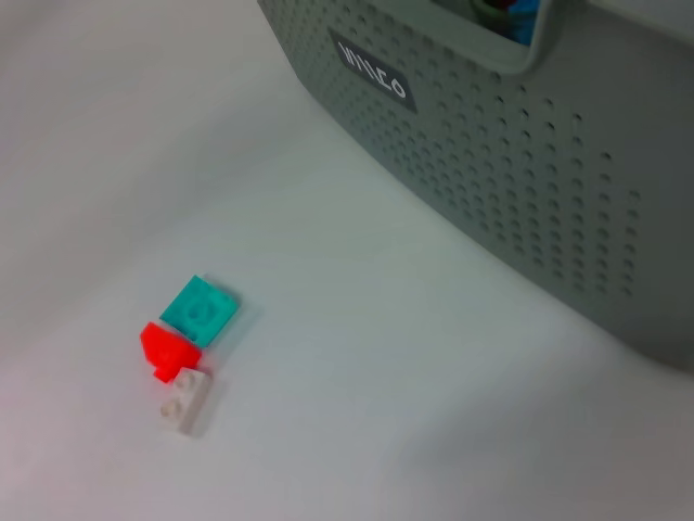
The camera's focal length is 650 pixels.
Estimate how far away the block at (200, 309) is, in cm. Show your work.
Real size ≈ 3.0 cm
Opposite edges: (182, 333), (217, 289)
Size in pixels = √((217 − 182)² + (333 − 289)²) = 56 px
Distance from the camera = focal length × real size / size in pixels = 650 × 3.0 / 56 = 34.8 cm
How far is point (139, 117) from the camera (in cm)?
48.2
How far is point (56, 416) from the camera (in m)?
0.372
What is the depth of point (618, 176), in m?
0.196
